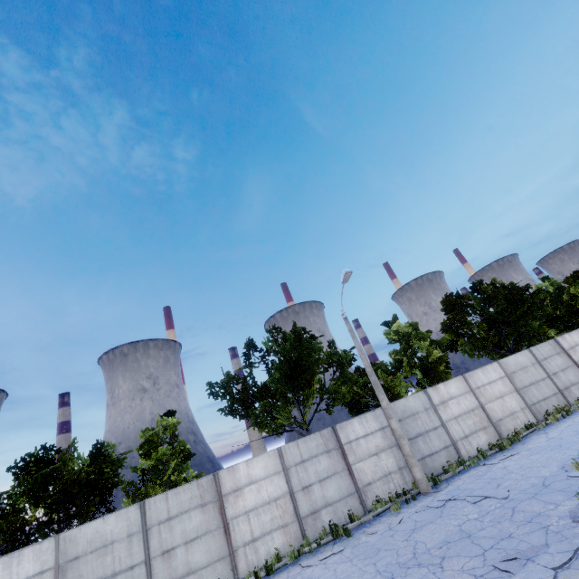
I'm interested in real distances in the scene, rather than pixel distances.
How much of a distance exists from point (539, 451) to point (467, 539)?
709 cm

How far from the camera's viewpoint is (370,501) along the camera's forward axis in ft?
42.8

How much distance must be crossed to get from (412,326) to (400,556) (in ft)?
47.2

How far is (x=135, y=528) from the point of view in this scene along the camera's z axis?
11109 mm

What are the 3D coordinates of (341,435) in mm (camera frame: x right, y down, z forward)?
(2551, 7164, 14195)

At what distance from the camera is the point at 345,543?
35.0 feet

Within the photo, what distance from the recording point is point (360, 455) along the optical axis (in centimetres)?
1391

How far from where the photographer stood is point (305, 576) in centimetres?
932

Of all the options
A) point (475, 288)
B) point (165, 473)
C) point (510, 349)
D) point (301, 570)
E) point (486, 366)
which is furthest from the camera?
point (475, 288)

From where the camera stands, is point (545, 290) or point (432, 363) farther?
point (545, 290)

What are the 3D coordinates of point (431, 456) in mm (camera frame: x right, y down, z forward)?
(7080, 8347, 14477)

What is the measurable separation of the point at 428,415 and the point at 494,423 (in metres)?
3.86

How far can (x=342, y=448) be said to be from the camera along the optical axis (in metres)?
13.9

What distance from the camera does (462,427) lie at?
1551 centimetres

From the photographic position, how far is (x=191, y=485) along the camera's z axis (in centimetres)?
1206

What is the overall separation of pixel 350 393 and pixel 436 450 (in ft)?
23.0

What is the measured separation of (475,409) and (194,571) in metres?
15.4

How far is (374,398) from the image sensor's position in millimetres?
21922

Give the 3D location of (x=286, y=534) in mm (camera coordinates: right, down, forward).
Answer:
(-130, 10078, 11922)

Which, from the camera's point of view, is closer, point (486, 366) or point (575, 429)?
point (575, 429)

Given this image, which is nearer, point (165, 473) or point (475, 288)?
point (165, 473)

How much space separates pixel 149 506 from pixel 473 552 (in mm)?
11192

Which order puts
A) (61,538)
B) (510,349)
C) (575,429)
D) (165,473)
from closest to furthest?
(61,538), (575,429), (165,473), (510,349)
